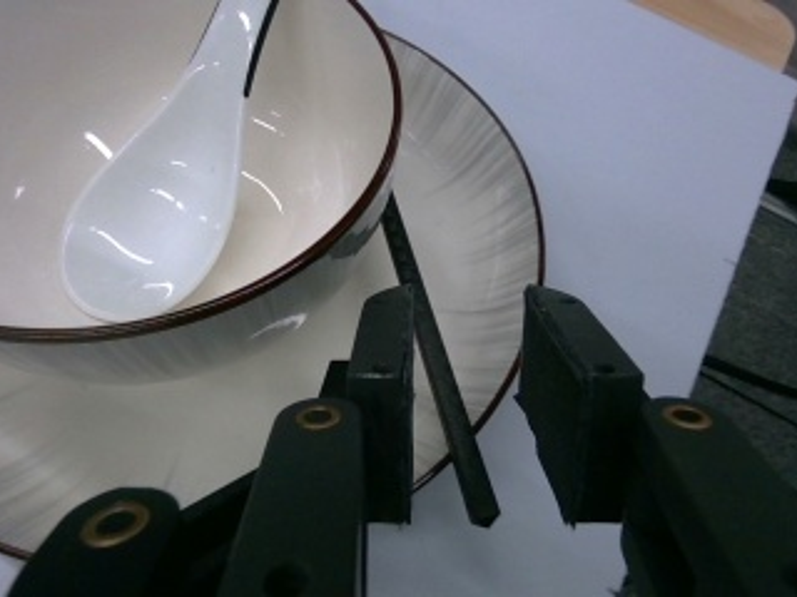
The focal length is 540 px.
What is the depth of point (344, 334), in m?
0.161
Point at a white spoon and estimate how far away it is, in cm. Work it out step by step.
Pixel: (163, 212)
Edge pixels: (132, 138), (232, 213)
Span in pixels = √((232 − 132)² + (213 − 138)²) = 125 px
Physical span ≈ 3.4 cm
Distance = focal length × physical span ÷ span in pixels = 540 × 3.4 ÷ 125 = 14.7 cm
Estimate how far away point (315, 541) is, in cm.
5.0
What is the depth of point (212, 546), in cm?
6.3
